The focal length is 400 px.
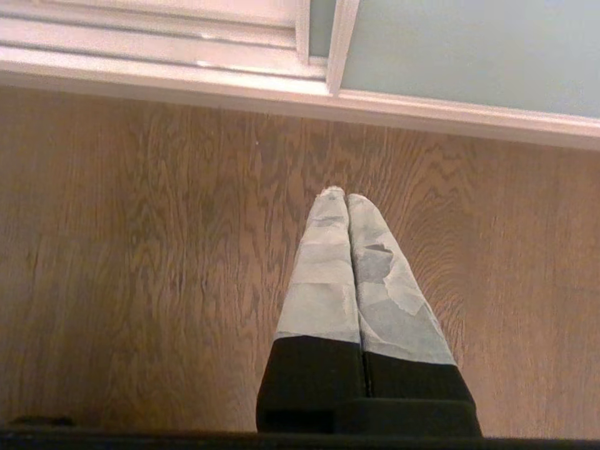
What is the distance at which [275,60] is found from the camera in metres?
0.547

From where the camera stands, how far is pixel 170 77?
1.798 feet

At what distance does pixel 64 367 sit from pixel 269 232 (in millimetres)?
351

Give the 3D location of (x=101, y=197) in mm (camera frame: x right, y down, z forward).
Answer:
(-292, -40, 596)

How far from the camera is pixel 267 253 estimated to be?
594mm

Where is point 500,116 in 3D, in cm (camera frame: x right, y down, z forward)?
(27.0, -14.6, 53.6)

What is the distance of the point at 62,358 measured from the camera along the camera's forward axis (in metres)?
0.578

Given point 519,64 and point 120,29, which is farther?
point 120,29

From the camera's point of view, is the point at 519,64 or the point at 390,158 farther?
the point at 390,158

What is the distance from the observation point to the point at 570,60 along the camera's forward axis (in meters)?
0.404

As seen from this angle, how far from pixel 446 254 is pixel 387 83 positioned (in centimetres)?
26.8

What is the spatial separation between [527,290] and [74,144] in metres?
0.714

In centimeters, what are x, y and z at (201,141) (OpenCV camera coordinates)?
(-14.7, -12.5, 60.5)

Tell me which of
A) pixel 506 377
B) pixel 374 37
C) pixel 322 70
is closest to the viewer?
pixel 374 37

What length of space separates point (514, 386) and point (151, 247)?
1.887 ft

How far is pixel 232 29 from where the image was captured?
547mm

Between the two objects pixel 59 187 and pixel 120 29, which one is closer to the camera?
pixel 120 29

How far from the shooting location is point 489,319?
59.6cm

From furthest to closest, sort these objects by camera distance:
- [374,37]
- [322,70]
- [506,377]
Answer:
[506,377]
[322,70]
[374,37]

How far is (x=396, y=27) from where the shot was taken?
0.381 meters

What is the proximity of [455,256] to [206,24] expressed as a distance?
48.4 centimetres

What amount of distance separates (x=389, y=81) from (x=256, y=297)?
343 millimetres

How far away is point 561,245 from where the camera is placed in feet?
1.992
